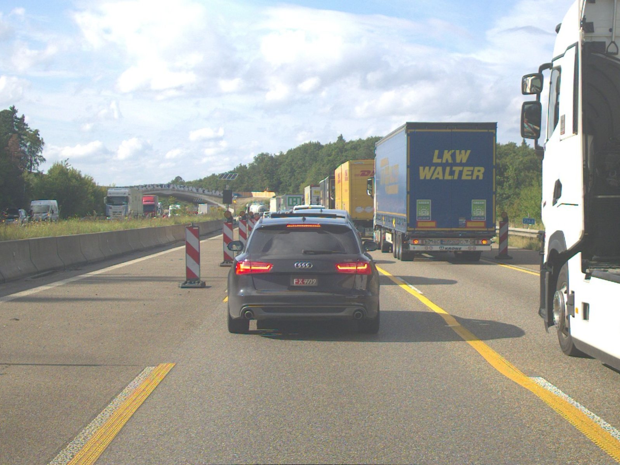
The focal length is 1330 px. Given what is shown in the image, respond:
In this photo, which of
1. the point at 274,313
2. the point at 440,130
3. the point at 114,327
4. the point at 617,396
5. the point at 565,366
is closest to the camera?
the point at 617,396

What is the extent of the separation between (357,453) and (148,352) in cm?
622

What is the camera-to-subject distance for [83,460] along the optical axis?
813 cm

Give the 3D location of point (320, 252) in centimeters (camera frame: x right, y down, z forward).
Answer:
(12, 23, 1527)

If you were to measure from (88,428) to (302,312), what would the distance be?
6.19m

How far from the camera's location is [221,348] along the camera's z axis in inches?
591

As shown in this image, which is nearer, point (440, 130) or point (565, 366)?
point (565, 366)

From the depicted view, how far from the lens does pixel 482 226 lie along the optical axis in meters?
37.6

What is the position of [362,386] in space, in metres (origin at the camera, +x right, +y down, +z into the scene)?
(0.46, 1.33, 11.58)

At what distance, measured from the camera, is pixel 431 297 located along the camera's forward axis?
23090 mm

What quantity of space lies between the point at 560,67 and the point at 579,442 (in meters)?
6.38

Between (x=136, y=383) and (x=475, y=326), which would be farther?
(x=475, y=326)

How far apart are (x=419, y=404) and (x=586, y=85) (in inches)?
165

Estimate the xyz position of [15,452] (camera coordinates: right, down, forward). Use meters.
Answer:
(-1.73, 1.29, 7.80)

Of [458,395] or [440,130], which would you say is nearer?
[458,395]

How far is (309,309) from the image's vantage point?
15163 millimetres

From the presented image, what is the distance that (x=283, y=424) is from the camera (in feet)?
31.1

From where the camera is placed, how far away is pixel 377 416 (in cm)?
987

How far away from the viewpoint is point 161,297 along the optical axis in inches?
889

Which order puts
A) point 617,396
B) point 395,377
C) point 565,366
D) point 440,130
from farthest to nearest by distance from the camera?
point 440,130 > point 565,366 > point 395,377 > point 617,396

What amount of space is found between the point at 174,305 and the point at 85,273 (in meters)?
9.93

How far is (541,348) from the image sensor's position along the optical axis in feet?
48.4

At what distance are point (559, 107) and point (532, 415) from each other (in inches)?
214
